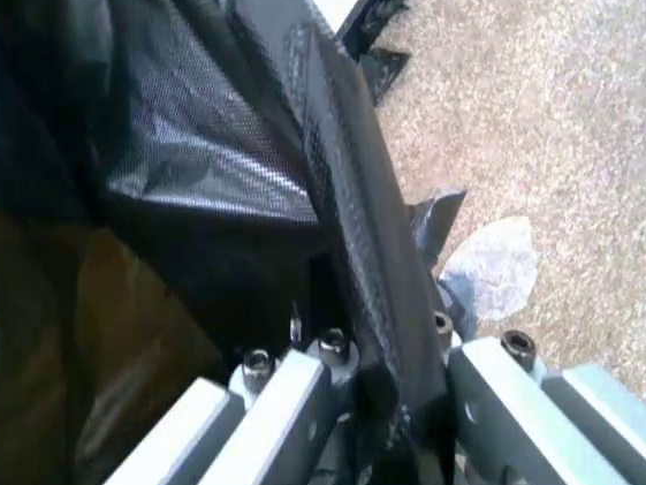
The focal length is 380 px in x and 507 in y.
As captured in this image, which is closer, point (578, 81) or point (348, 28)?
point (578, 81)

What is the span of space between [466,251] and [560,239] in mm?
79

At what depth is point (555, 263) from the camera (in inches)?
12.75

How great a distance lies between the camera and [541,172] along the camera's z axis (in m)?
0.34

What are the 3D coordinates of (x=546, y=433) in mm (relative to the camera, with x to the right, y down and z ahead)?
(39, 25, 66)

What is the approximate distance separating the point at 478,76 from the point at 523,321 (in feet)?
0.61

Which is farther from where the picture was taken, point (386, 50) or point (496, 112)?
point (386, 50)

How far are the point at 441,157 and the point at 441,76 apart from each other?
67mm

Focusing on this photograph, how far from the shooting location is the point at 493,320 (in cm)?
34.8

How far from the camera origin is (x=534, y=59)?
350 mm

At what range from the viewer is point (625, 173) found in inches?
11.87

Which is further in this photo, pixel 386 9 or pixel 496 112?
pixel 386 9

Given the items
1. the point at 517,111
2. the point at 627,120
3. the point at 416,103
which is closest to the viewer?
the point at 627,120

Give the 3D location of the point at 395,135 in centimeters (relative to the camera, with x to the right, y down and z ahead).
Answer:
(8.3, -9.2, 43.0)

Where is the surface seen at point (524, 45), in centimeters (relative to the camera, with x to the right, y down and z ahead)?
(19.2, -14.1, 35.7)

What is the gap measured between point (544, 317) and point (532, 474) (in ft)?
0.98

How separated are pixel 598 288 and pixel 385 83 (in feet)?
0.86

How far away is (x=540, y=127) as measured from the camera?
0.34 metres

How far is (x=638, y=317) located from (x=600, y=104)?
13.4 centimetres

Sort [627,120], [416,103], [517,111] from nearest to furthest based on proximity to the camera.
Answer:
[627,120] < [517,111] < [416,103]

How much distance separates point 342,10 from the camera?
0.41 metres

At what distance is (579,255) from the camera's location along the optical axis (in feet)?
1.03

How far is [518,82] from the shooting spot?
357 millimetres
